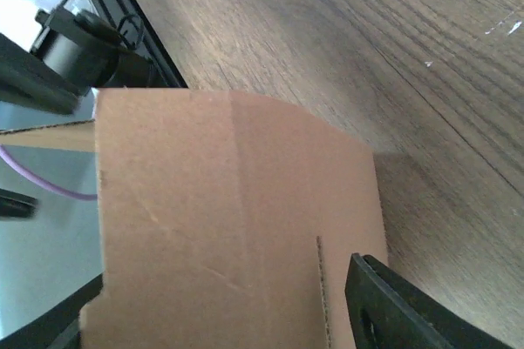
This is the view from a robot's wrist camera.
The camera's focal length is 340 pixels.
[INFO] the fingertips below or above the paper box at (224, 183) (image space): below
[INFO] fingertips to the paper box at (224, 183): 3.5 cm
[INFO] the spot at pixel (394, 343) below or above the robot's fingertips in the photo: below
